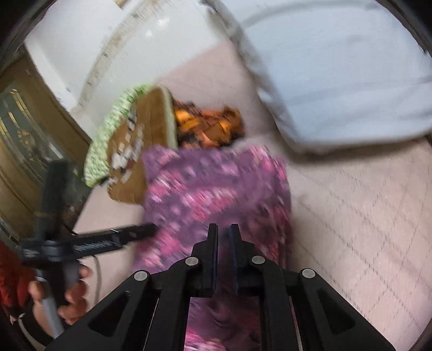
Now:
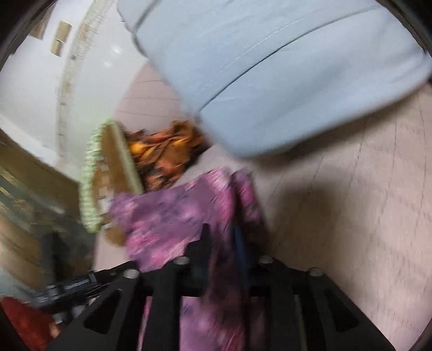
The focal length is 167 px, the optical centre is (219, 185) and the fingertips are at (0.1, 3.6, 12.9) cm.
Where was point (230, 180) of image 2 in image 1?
[271, 159]
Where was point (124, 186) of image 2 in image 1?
[161, 144]
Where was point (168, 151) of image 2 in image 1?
[213, 128]
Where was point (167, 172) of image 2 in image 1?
[205, 145]
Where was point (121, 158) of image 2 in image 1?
[166, 119]
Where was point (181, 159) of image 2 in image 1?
[222, 139]
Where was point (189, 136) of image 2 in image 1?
[235, 124]
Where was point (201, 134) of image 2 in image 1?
[244, 126]
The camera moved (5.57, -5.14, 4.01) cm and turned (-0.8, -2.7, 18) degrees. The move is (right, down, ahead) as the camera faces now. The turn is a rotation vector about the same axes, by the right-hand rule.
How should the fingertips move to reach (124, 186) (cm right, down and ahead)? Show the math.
In image 1: (161, 144)
Lens distortion: too large to triangulate
Depth by eye ≈ 28.3 cm
Right of the camera ≈ -18.1 cm
Down from the camera ≈ 0.3 cm
Offset = (right, down, depth) − fingertips = (-18.1, 0.3, 28.3) − (0.1, 3.6, 12.9) = (-18.2, -3.3, 15.4) cm
Between the fingers? no
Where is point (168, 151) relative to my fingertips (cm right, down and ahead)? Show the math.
In image 1: (213, 128)
Lens distortion: small
With the camera's turn undone = (213, 128) rotated by (0.8, 2.7, -18) degrees = (203, 129)
Parallax in x = 203 − 168 = 35 px
Pixels from centre = 203 − 219 = -16 px
Depth = (focal length × move right − pixels from centre × move ahead) / parallax = (167 × 5.57 − (-16) × 4.01) / 35 = (930.19 − (-64.16)) / 35 = 994.35 / 35 = 28.4 cm
Right of the camera ≈ -9.1 cm
Down from the camera ≈ -6.0 cm
Offset = (right, down, depth) − fingertips = (-9.1, -6.0, 28.4) − (0.1, 3.6, 12.9) = (-9.2, -9.6, 15.5) cm
Between the fingers? no
